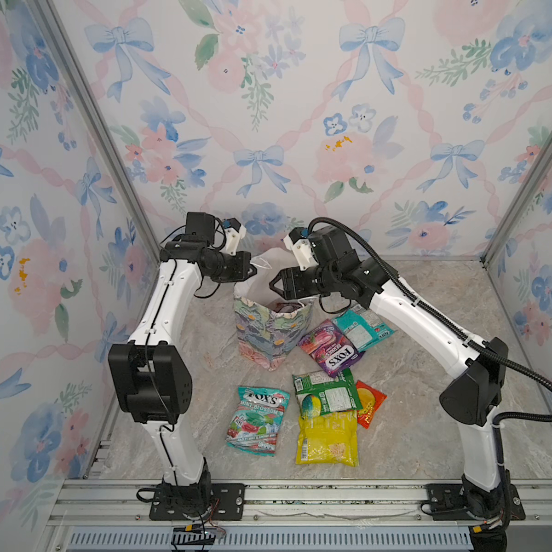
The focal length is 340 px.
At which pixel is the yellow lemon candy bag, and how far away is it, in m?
(330, 438), 0.823 m
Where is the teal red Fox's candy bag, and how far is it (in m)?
(253, 428), 0.828 m
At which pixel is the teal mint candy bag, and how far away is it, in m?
(363, 330), 1.008 m
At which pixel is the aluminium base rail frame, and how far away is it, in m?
(280, 516), 0.741 m
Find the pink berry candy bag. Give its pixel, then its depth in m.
(325, 345), 0.979 m
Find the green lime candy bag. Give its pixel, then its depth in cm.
(320, 393), 88.1 cm
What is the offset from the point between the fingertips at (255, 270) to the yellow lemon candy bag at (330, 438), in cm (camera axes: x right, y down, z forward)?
18.9, 40.7, -5.7
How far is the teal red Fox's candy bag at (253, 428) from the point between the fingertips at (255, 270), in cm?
38.9
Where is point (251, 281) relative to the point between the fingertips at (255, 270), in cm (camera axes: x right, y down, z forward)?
-0.8, 3.0, -1.4
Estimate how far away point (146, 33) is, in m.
0.755
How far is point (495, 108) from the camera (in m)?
0.875
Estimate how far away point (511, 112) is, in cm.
88.2
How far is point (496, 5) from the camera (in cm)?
72.6
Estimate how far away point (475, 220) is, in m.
1.145
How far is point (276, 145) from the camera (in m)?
0.957
